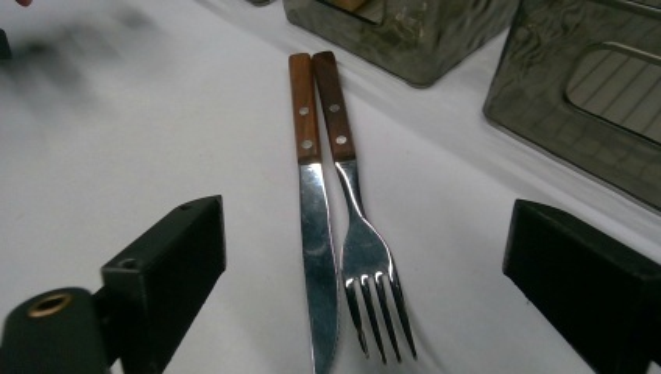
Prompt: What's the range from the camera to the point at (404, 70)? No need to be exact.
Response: 22 cm

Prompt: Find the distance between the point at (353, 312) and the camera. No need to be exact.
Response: 14 cm

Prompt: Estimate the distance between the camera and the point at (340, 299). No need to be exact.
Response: 15 cm

